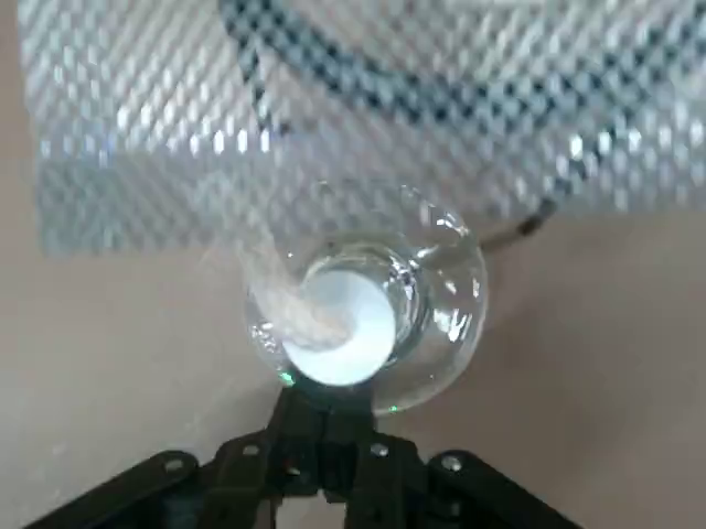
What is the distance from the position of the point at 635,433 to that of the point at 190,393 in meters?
0.190

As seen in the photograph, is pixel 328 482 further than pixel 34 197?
No

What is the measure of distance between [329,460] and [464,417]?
0.086 m

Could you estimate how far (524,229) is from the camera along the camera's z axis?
0.173 meters

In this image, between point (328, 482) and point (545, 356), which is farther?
point (545, 356)

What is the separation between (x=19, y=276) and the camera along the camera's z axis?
0.196 m

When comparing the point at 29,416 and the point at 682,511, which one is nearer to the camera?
the point at 682,511

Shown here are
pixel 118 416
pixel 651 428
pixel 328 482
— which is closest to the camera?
pixel 328 482

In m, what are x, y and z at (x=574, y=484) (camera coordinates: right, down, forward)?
(0.091, 0.090, 0.176)

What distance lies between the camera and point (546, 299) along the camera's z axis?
0.569 ft

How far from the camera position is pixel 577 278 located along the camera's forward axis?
17.2cm

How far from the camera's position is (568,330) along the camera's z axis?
0.568ft

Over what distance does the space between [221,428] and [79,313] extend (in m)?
0.084

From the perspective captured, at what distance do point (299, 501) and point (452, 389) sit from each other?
84mm

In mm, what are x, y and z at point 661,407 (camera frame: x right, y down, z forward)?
(124, 56, 171)

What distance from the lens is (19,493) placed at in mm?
201

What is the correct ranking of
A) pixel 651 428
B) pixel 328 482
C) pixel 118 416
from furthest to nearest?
pixel 118 416 > pixel 651 428 > pixel 328 482

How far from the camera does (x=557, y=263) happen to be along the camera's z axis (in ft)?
0.566

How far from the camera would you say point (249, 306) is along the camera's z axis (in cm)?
18.4

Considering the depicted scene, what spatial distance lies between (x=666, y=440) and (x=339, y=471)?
14.4 centimetres

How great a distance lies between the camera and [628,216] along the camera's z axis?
0.554ft

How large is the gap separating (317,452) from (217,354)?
9.2 centimetres

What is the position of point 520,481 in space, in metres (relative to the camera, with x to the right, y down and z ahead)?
(0.069, 0.090, 0.178)
